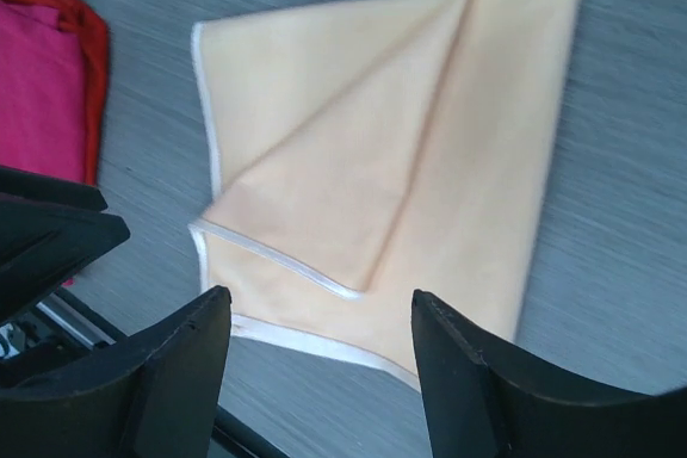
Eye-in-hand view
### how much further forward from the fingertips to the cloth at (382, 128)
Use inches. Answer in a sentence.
The axial distance from the jaws to the cloth at (382, 128) is 6.2in.

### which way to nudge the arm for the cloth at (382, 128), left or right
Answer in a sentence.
In this image, the cloth at (382, 128) sits on the gripper's right.

